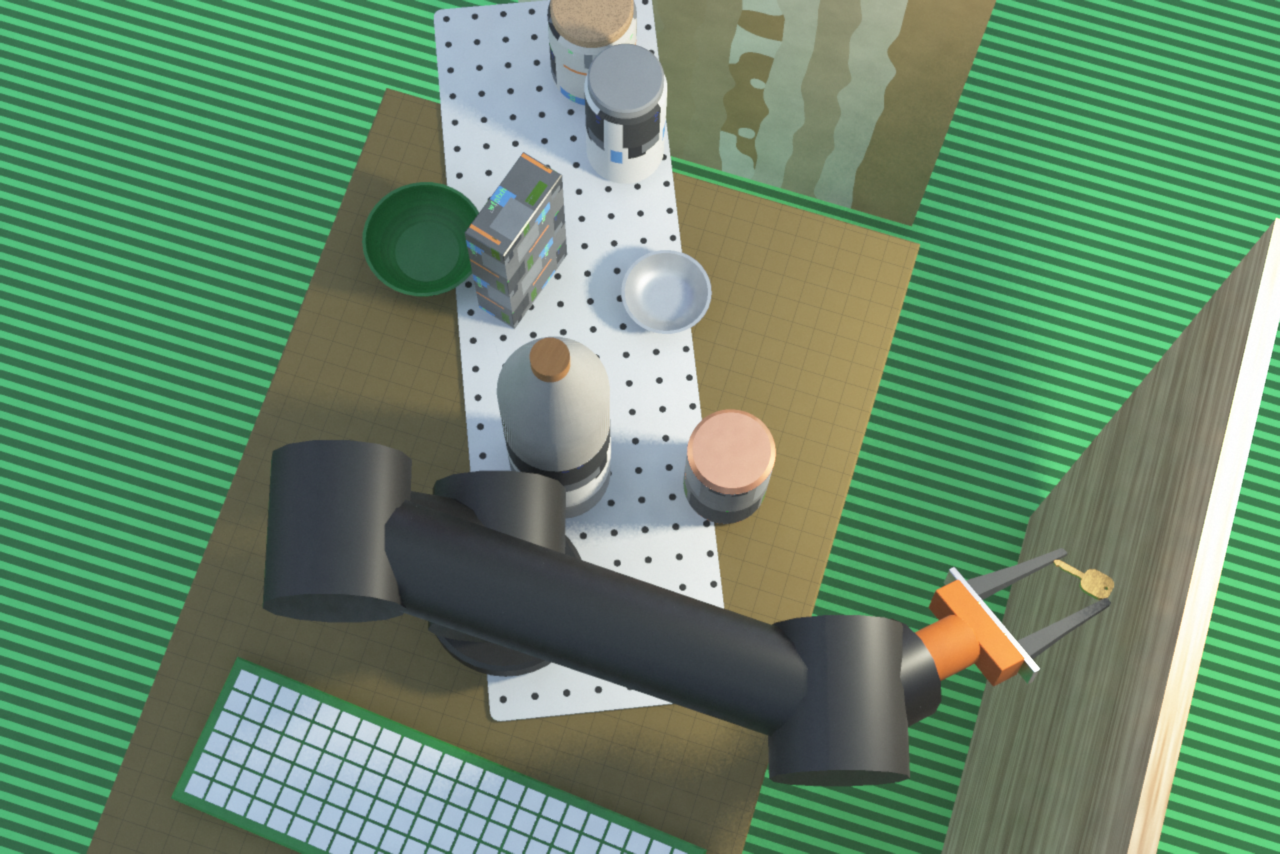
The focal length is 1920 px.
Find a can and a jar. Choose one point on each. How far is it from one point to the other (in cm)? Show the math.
Can: at (728, 466), depth ≈ 160.5 cm
Jar: at (625, 113), depth ≈ 166.0 cm
Gap in the image plane ≈ 31.5 cm
Depth gap = 166.0 - 160.5 = 5.5 cm
Straight-line distance = √(gap in the image plane² + depth gap²) = √(31.5² + 5.5²) = 32.0 cm
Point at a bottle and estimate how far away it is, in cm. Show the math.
Pixel: (558, 417)
Edge pixels: (503, 428), (609, 426)
Size in the image = √((609 - 503)² + (428 - 426)²) = 106 px
Physical size ≈ 8.6 cm
Depth = focal length · physical size / size in the image = 1920 · 8.6 / 106 = 155.8 cm
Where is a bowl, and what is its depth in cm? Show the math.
Pixel: (420, 238)
Edge pixels: (412, 294), (425, 182)
Size in the image = √((425 - 412)² + (294 - 182)²) = 113 px
Physical size ≈ 10.5 cm
Depth = focal length · physical size / size in the image = 1920 · 10.5 / 113 = 178.4 cm
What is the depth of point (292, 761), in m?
1.63
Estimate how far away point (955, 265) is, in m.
2.59
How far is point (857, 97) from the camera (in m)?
2.32
